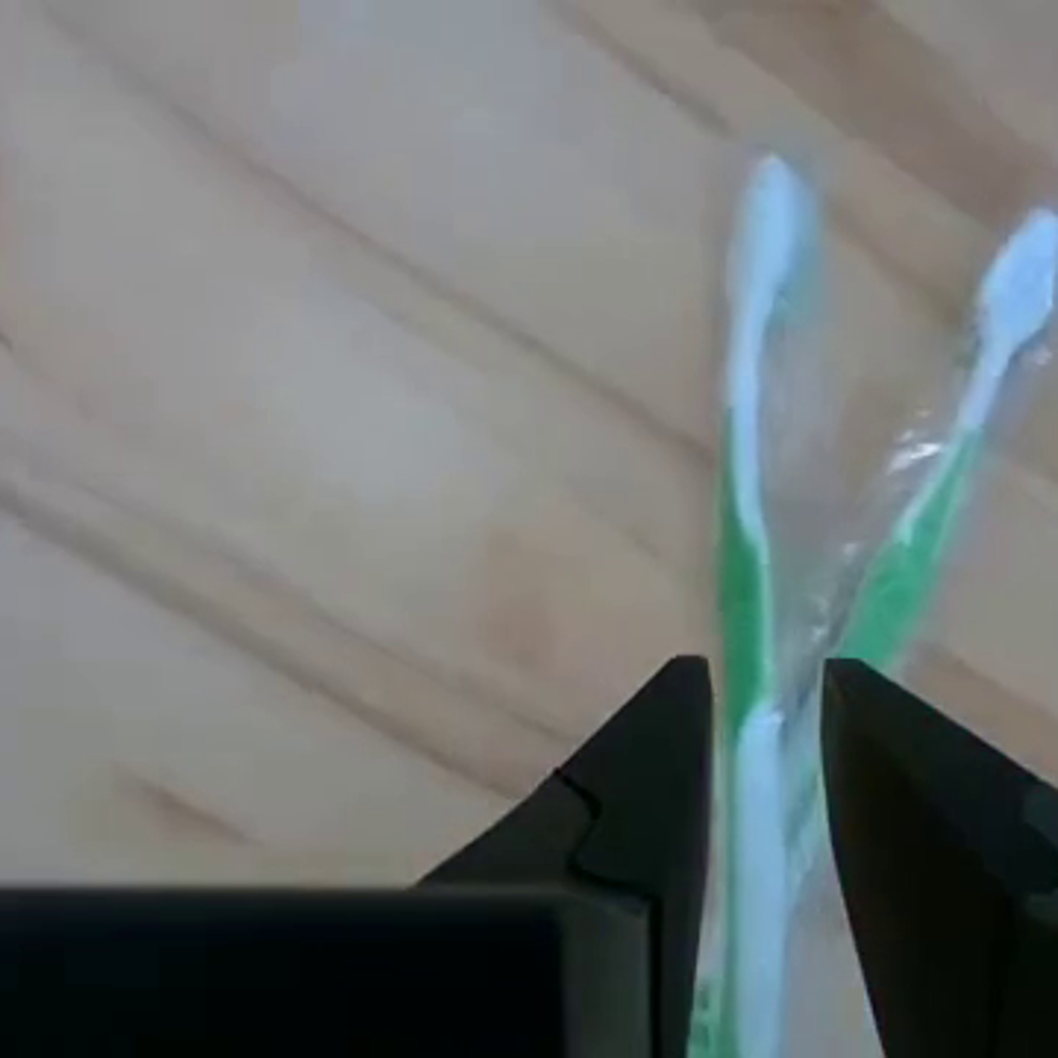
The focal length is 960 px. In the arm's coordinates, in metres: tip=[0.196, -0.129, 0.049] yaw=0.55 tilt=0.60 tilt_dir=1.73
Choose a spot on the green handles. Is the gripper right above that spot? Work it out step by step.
Green handles: pixel (745, 692)
Spot straight below the gripper: (640, 700)
Offset right in the image ≈ 0.019 m
Offset up in the image ≈ 0.002 m
Image right, in the arm's axes = (cos(yaw), sin(yaw)) = (cos(0.55), sin(0.55)) = (0.853, 0.523)
Image up, in the arm's axes = (-sin(yaw), cos(yaw)) = (-0.523, 0.853)
Move = offset right × image right + offset up × image up = 0.019 × (0.853, 0.523) + 0.002 × (-0.523, 0.853) = (0.015, 0.012) m
Target = tip + move = (0.196, -0.129) + (0.015, 0.012) = (0.211, -0.117) m
Length of the move = √(0.015² + 0.012²) = 0.019 m
Lined up (within 0.02 m)? 0.019 < 0.02, so yes
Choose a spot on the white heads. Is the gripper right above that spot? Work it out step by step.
White heads: pixel (762, 218)
Spot straight below the gripper: (640, 700)
Offset right in the image ≈ 0.023 m
Offset up in the image ≈ 0.097 m
Image right, in the arm's axes = (cos(yaw), sin(yaw)) = (cos(0.55), sin(0.55)) = (0.853, 0.523)
Image up, in the arm's axes = (-sin(yaw), cos(yaw)) = (-0.523, 0.853)
Move = offset right × image right + offset up × image up = 0.023 × (0.853, 0.523) + 0.097 × (-0.523, 0.853) = (-0.031, 0.095) m
Target = tip + move = (0.196, -0.129) + (-0.031, 0.095) = (0.165, -0.034) m
Length of the move = √((-0.031)² + 0.095²) = 0.100 m
Lined up (within 0.02 m)? 0.100 ≥ 0.02, so no
